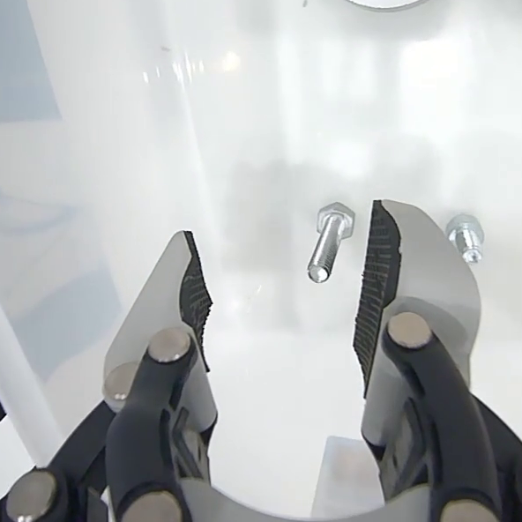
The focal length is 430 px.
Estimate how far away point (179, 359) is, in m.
0.084
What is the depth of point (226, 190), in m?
0.171
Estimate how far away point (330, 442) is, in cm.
15.1
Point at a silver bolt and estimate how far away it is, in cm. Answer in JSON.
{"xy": [465, 231], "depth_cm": 15.4}
